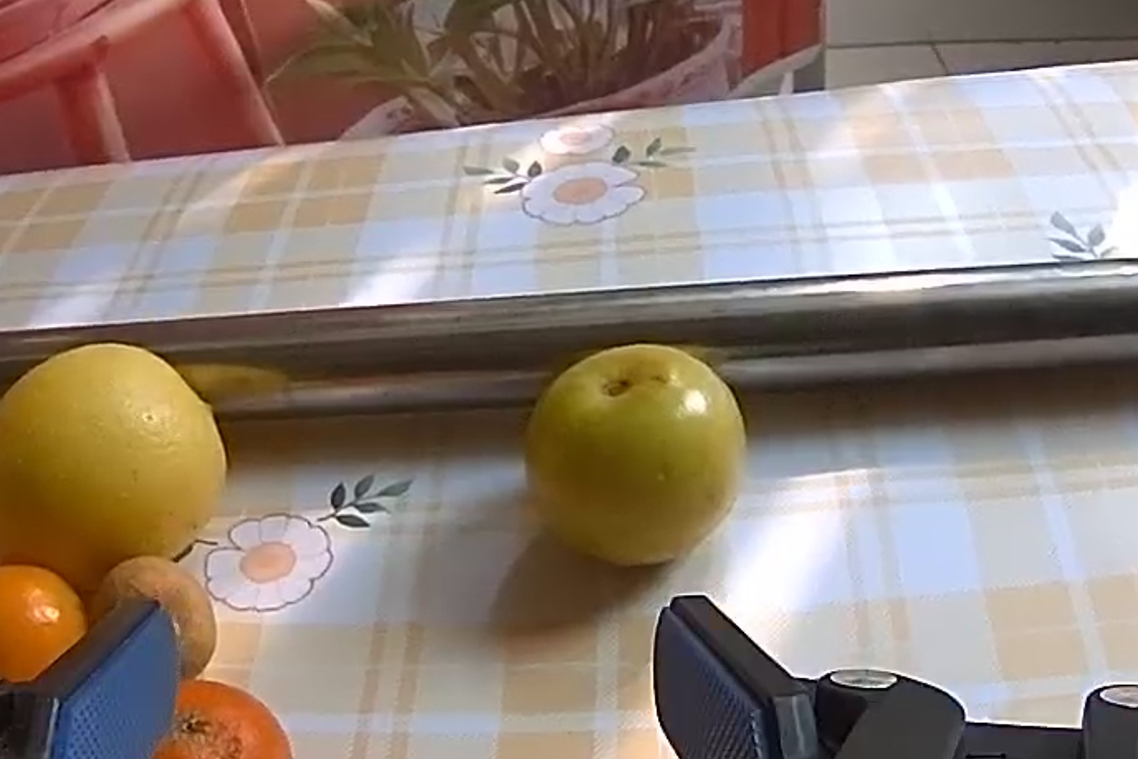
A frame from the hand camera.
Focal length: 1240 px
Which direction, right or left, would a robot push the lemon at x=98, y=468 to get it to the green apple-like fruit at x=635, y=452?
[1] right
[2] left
1
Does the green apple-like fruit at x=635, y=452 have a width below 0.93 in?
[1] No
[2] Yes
1
